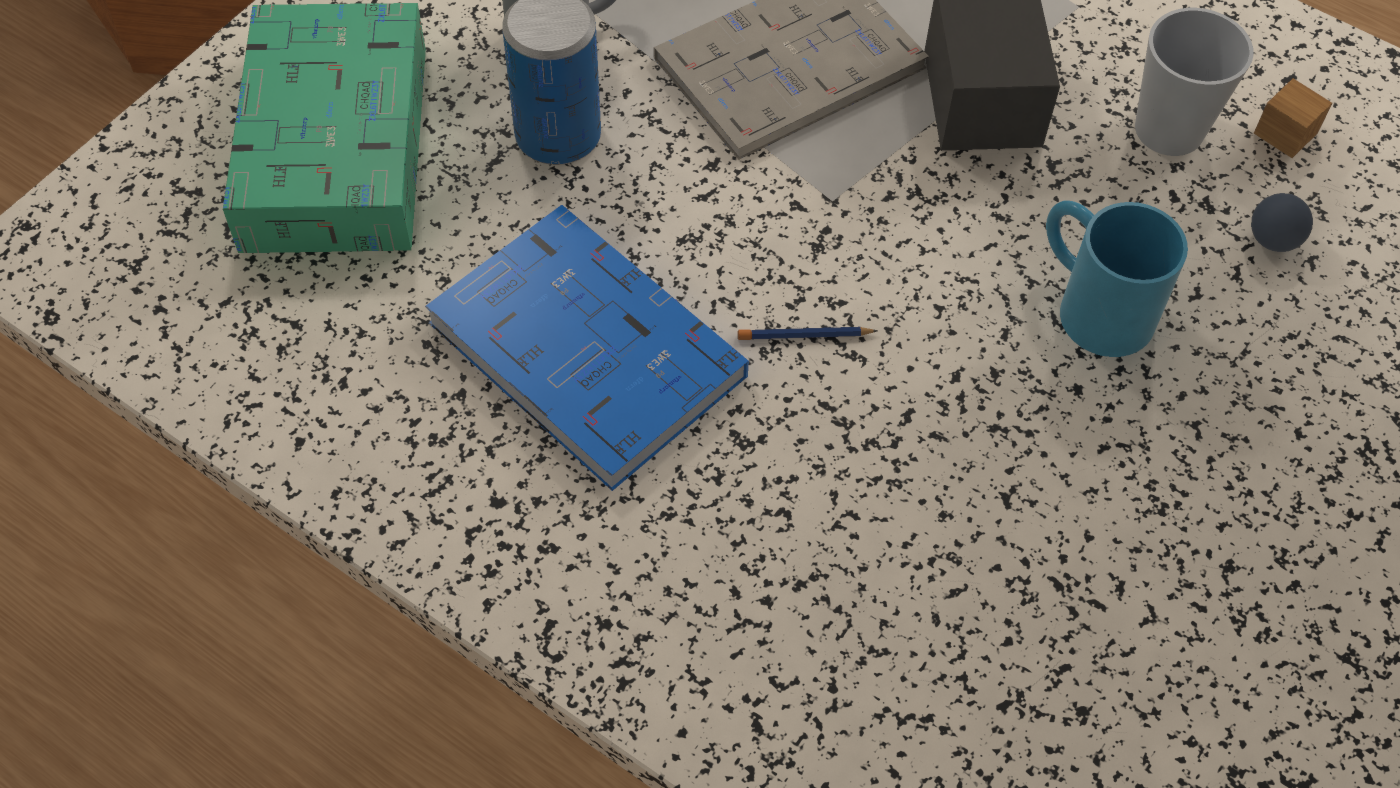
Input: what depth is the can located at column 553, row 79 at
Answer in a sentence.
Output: Seen from the camera, the can located at column 553, row 79 lies at a depth of 1.2m.
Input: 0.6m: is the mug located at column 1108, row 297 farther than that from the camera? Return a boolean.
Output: true
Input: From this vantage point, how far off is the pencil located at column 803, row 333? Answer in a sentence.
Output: In this image, the depth of the pencil located at column 803, row 333 is roughly 1.2m.
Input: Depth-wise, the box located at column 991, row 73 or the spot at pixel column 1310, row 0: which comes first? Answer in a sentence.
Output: In the depth comparison of the box located at column 991, row 73 and the spot at pixel column 1310, row 0, the closer one is the box located at column 991, row 73.
